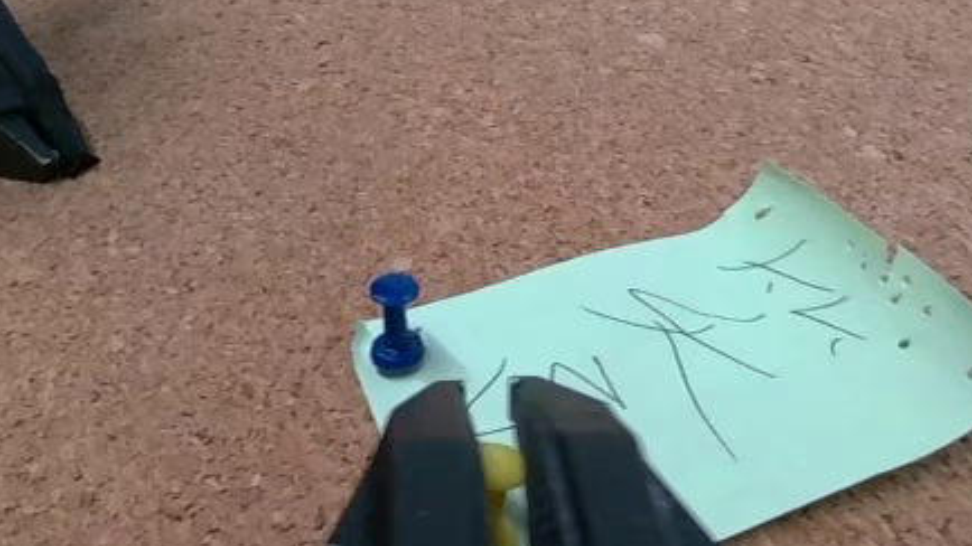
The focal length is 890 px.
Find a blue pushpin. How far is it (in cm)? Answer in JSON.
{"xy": [393, 323], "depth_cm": 12.2}
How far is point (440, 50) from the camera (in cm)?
19.2
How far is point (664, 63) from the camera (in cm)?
18.3
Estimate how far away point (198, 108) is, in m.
0.18
